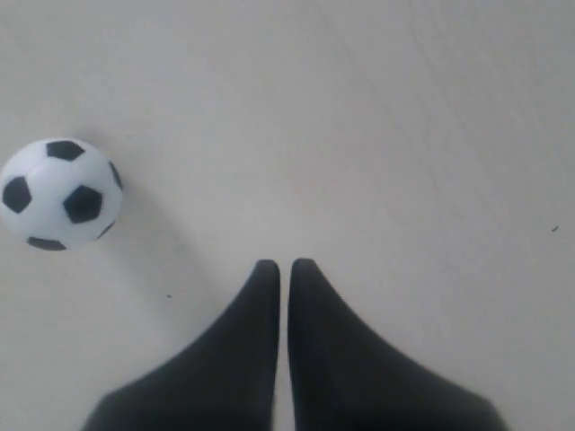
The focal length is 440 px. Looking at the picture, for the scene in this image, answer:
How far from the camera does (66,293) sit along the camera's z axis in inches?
7.07

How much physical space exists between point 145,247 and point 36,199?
49mm

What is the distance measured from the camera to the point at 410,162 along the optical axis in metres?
0.14

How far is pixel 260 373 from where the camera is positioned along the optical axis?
64 mm

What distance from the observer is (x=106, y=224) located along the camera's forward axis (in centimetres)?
13.8

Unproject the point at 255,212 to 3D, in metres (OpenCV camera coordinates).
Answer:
(-0.011, 0.006, 0.154)

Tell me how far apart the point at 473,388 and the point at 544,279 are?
0.05 m

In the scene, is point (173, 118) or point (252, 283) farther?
point (173, 118)

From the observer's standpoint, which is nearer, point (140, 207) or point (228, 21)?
point (228, 21)

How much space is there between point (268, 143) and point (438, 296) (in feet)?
0.27

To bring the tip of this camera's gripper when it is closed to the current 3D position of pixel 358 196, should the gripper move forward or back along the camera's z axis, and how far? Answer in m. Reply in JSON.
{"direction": "forward", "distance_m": 0.028}

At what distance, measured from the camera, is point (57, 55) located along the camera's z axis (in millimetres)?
139

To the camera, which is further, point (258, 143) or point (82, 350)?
point (82, 350)

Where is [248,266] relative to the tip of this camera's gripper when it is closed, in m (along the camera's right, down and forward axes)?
(-0.016, -0.006, 0.045)

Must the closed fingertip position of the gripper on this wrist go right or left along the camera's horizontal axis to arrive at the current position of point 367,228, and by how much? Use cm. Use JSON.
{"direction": "right", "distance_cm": 2.7}

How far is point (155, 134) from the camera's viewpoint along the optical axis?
5.77 inches

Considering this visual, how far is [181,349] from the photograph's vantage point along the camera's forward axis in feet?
0.61

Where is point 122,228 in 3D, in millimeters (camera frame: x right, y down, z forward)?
(-60, 12, 163)

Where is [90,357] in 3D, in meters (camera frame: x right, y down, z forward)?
(-0.085, 0.070, 0.193)

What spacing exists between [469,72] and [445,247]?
0.190ft

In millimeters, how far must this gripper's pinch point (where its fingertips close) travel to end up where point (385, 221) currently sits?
50

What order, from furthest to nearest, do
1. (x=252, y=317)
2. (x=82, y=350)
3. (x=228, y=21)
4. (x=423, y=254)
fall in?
(x=82, y=350) → (x=423, y=254) → (x=228, y=21) → (x=252, y=317)

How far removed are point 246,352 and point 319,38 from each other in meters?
0.09

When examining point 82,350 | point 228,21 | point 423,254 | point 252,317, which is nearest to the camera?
point 252,317

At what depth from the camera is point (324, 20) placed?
0.413 ft

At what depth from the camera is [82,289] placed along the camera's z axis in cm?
17.8

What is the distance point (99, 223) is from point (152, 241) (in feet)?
0.11
